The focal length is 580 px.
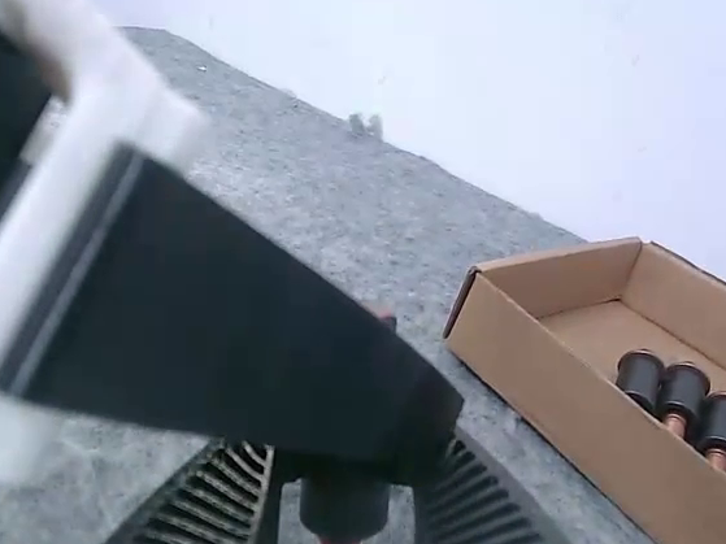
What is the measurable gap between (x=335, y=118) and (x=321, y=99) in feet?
0.088

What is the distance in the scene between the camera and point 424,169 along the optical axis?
466 mm

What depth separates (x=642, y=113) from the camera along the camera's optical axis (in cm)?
38.5

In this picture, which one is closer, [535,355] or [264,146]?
[535,355]

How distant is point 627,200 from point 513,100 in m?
0.110

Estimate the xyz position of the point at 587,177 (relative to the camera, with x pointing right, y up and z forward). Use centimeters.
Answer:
(16.1, 6.8, 41.5)

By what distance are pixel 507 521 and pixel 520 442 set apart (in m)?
0.150

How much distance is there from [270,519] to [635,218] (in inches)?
14.95

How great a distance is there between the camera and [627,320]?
322 millimetres

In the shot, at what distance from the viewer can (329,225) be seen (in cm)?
34.5

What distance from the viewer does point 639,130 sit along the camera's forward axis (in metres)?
0.388

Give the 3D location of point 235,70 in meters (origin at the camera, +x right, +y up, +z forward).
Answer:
(-0.122, 0.194, 0.575)

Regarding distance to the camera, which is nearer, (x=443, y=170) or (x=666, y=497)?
(x=666, y=497)

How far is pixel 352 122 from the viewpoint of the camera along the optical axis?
515mm

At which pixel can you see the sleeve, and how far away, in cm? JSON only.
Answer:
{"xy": [340, 496], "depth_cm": 11.4}

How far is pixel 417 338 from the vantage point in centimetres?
26.8

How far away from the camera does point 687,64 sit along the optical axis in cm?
36.3

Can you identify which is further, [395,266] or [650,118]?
[650,118]
